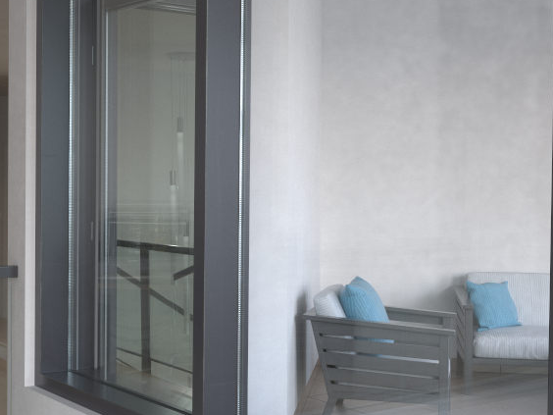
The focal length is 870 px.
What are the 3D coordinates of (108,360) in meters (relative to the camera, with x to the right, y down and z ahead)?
(-0.65, 0.59, 3.33)

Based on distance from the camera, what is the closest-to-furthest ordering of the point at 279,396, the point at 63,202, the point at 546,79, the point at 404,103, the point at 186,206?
the point at 546,79, the point at 404,103, the point at 279,396, the point at 186,206, the point at 63,202

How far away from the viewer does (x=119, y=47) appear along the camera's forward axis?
3.28 meters

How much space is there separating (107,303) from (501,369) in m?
1.85

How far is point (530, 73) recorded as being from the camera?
6.04 ft

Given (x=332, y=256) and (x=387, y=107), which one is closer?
(x=387, y=107)

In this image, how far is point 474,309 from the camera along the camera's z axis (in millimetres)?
1945

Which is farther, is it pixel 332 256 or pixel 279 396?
pixel 279 396

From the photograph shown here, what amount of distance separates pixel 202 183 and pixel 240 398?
0.66 meters

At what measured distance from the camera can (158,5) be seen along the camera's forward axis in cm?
305

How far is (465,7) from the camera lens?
198cm

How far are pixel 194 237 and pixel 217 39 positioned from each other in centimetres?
60

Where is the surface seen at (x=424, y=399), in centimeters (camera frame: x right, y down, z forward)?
(35, 45, 206)

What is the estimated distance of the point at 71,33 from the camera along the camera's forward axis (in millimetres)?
3616

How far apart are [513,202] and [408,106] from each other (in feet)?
1.26

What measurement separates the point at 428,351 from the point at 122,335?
153 centimetres

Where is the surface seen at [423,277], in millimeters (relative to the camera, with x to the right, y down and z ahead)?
(344, 164, 2065)

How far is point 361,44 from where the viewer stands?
2241 mm

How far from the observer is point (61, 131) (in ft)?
11.8

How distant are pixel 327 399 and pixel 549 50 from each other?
1065 millimetres

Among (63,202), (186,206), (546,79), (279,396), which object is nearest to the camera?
(546,79)

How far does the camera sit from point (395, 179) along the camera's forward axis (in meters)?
2.14

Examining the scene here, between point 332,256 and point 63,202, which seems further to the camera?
point 63,202
